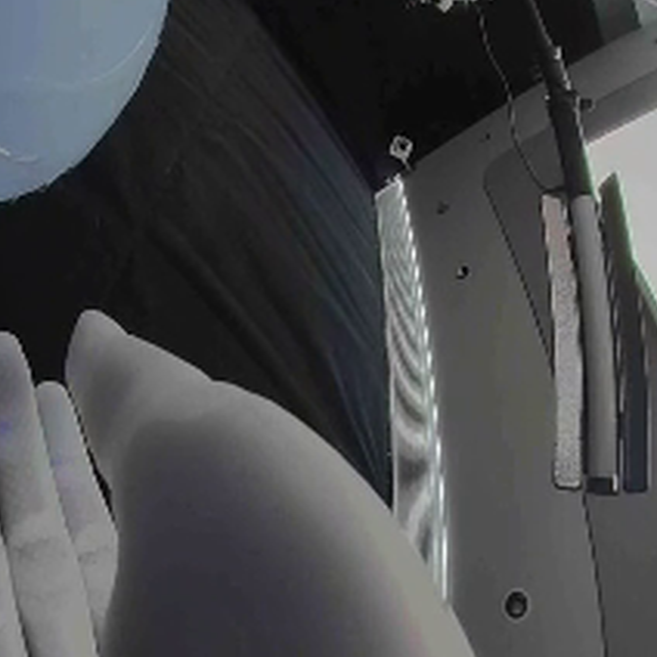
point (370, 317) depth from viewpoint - 2.295 m
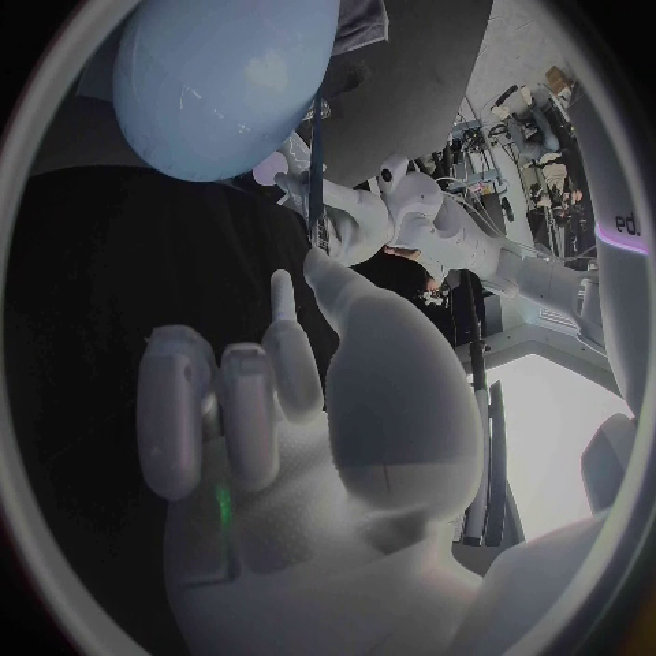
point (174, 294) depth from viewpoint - 0.504 m
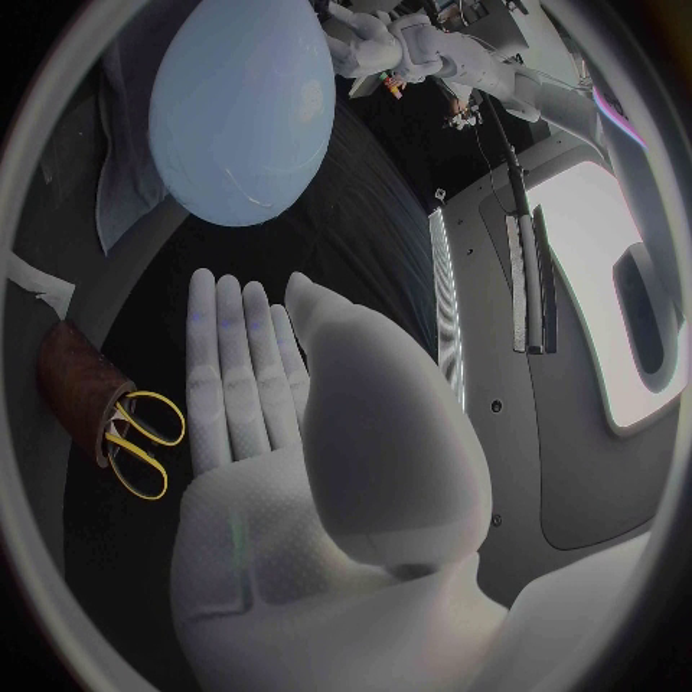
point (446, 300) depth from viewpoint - 1.863 m
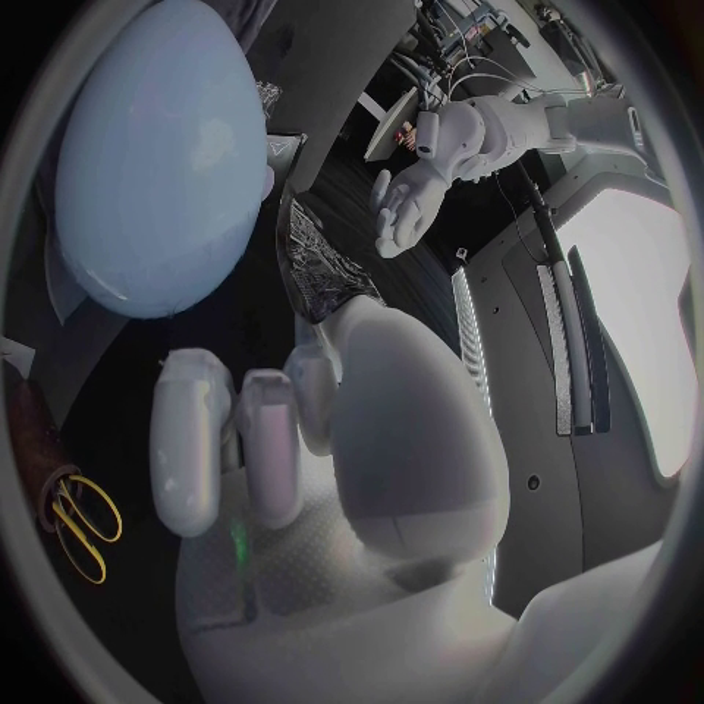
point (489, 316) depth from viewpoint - 1.793 m
